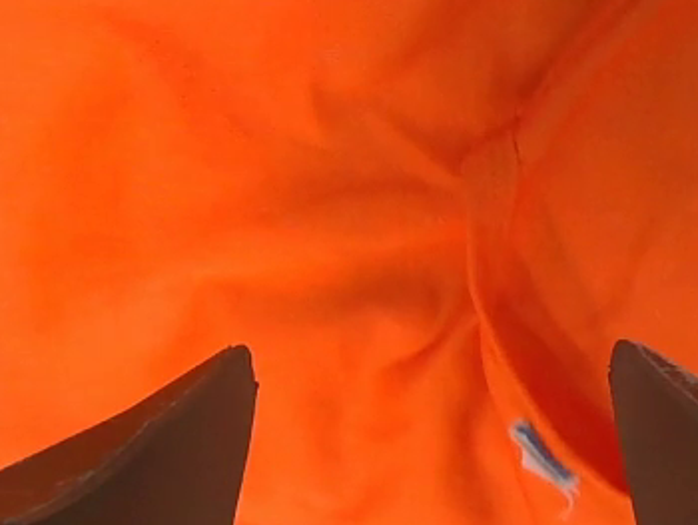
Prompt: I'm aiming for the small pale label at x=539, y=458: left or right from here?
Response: Right.

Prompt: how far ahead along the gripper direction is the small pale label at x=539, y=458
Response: 0.026 metres.

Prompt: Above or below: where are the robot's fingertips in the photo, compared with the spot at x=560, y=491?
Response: Above.

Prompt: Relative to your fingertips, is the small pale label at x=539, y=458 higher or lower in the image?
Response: Lower.

